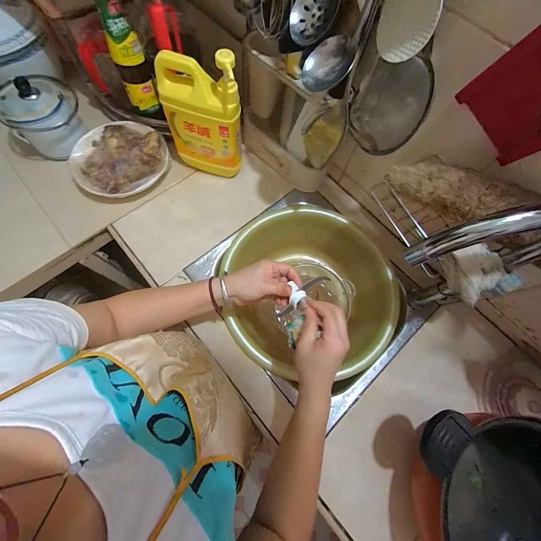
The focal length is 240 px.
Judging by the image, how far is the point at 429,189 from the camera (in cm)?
33.9

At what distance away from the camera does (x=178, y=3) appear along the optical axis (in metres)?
0.479

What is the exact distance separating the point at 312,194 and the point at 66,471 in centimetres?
61.0

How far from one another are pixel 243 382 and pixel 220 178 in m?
0.466

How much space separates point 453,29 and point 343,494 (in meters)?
0.700

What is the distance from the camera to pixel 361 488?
16.10 inches

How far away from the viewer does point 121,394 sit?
9.52 inches

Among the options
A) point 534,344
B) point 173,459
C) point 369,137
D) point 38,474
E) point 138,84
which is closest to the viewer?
point 38,474

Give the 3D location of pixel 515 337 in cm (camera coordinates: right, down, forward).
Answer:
(49.4, 13.6, 49.2)

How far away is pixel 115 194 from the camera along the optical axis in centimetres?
52.7

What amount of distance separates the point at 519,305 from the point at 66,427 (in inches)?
26.51

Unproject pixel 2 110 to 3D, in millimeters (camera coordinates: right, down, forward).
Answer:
(-546, -325, 498)

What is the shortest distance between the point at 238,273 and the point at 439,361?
430 mm

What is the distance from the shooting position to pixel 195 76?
409 millimetres

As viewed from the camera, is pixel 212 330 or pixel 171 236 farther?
pixel 171 236

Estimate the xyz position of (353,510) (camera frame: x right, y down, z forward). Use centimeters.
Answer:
(14.1, 41.0, 41.7)

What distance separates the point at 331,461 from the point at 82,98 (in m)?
1.048

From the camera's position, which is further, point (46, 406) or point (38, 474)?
point (46, 406)

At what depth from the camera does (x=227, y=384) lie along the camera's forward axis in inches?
16.01

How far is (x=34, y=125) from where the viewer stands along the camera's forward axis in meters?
0.490

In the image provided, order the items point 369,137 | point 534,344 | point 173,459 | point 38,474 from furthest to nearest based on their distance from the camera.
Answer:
point 534,344, point 369,137, point 173,459, point 38,474

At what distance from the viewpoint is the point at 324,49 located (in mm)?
301

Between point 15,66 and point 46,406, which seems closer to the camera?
point 46,406
